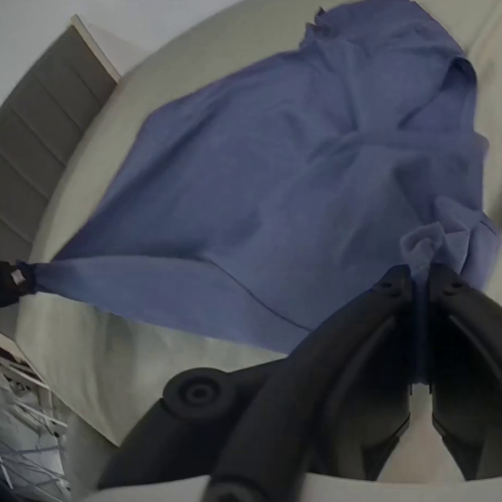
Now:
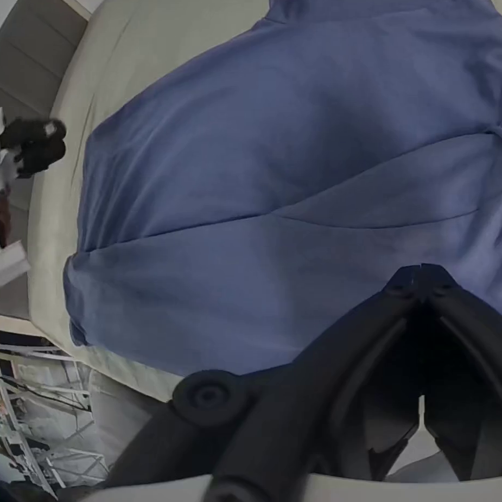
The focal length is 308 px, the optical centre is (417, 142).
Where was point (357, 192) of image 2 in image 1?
hidden
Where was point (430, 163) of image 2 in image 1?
hidden
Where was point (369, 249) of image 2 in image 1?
hidden
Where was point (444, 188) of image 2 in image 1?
hidden
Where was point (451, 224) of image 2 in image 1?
hidden
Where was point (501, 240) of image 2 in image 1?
hidden
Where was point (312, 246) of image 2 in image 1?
hidden
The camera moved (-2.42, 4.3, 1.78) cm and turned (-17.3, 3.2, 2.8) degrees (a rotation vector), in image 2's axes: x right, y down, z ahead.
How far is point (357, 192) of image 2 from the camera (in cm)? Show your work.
In image 1: hidden, so can't triangulate
Depth by eye ≈ 21.3 cm
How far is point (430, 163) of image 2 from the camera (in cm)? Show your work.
In image 1: hidden, so can't triangulate
Depth by eye ≈ 21.1 cm
